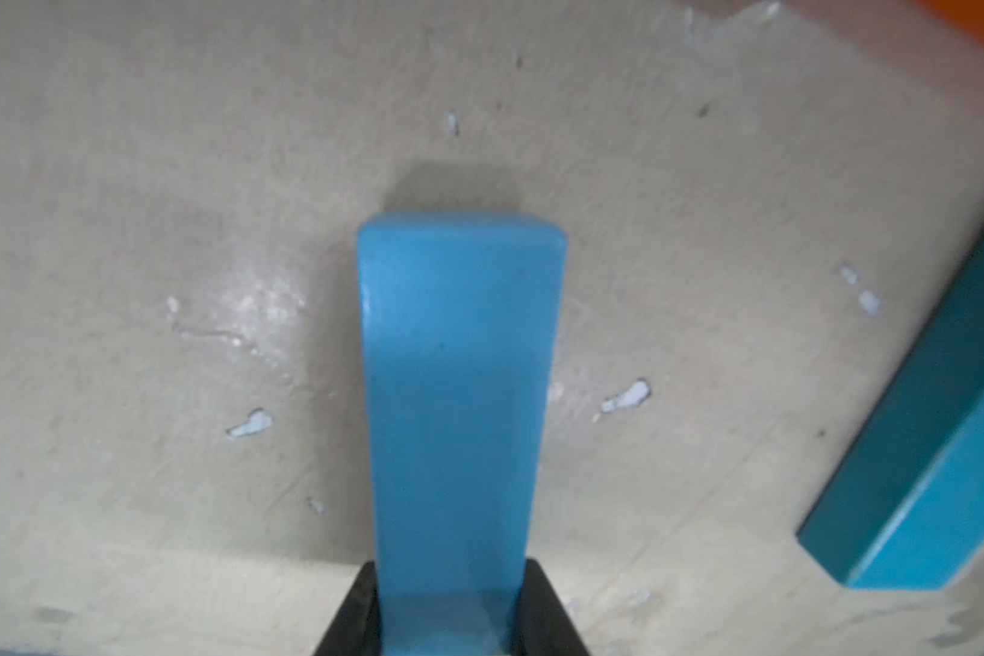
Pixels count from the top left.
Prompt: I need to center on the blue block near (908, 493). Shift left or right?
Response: Right

